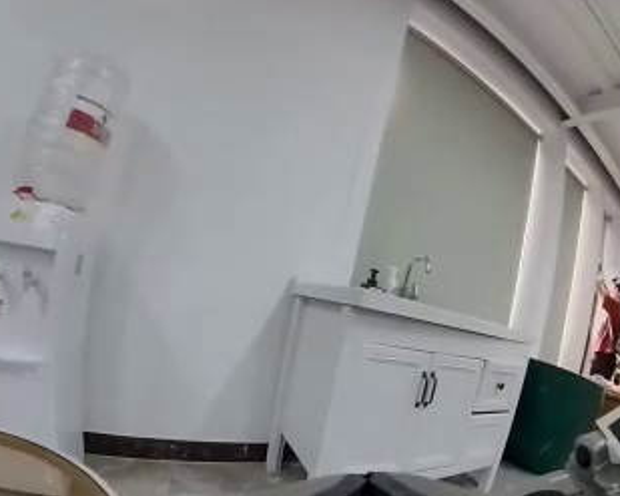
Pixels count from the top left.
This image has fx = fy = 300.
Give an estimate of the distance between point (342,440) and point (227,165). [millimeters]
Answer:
1099 mm
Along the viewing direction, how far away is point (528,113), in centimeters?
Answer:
213.0 cm
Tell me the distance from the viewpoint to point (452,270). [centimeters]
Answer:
172.2 cm
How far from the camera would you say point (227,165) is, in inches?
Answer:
49.2 in
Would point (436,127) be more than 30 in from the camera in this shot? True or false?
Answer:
true
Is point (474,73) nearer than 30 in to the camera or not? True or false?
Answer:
false
